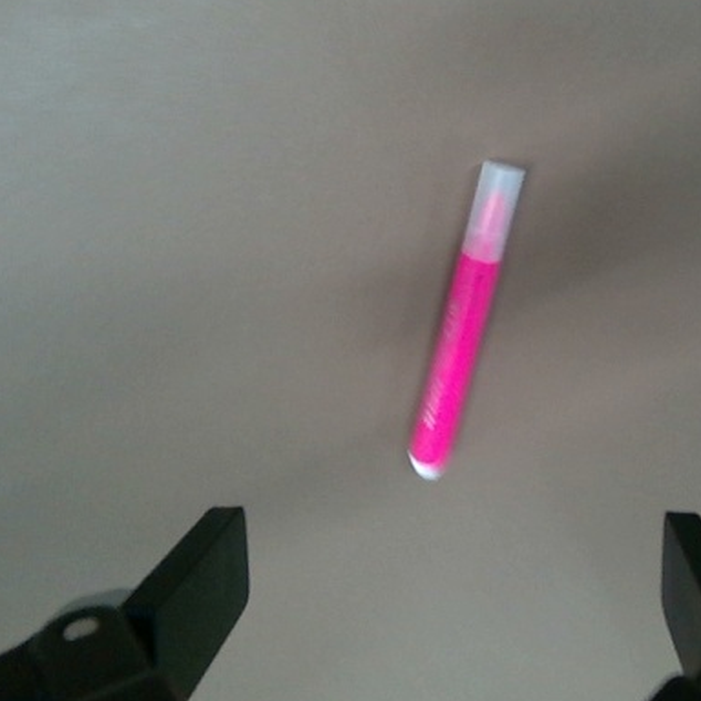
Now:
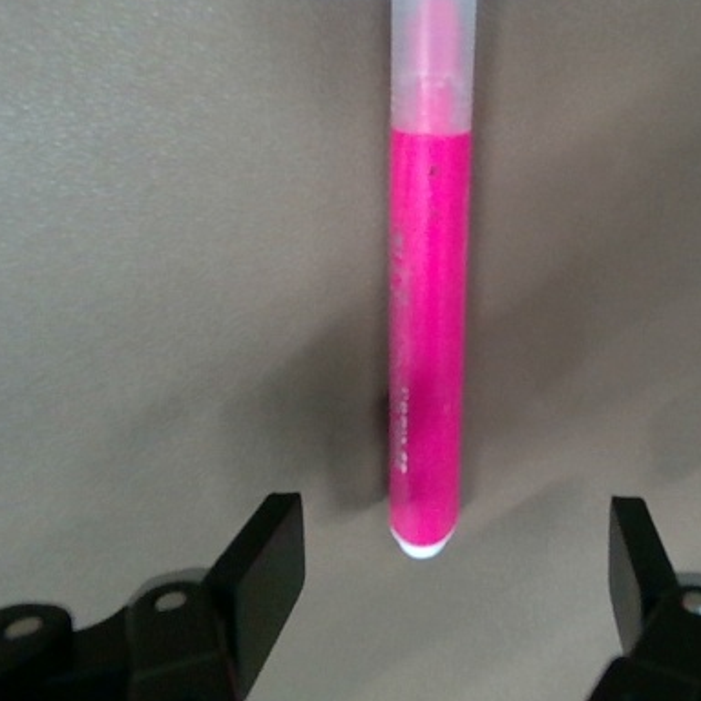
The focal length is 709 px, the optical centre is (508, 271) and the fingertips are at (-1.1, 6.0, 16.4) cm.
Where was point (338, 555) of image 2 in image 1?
[368, 461]
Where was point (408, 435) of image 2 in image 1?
[434, 406]
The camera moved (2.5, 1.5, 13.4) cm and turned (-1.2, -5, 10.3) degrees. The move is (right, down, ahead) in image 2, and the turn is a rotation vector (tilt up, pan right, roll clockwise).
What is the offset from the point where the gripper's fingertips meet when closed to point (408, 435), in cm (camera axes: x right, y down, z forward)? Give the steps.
Same point in image 1: (434, 406)
Lens distortion: small
Corrected for the turn = (434, 406) rotated by (1.2, 5, -10.3) degrees = (520, 396)
Shift in x = 520 − 408 = 112 px
Pixels from centre = 520 − 508 = 12 px
Depth = (focal length × move right − pixels from centre × move ahead) ÷ shift = (709 × 2.5 − 12 × 13.4) ÷ 112 = (1772.5 − 160.8) ÷ 112 = 1611.7 ÷ 112 = 14.4 cm
Right of the camera = (x − centre x) × depth ÷ focal length = (408 − 508) × 14.4 ÷ 709 = -2.0 cm
Down from the camera = (y − centre y) × depth ÷ focal length = (435 − 271) × 14.4 ÷ 709 = 3.3 cm
Offset = (right, down, depth) − fingertips = (-2.0, 3.3, 14.4) − (-1.1, 6.0, 16.4) = (-0.9, -2.7, -2.0) cm
Is that point where the fingertips would close? no
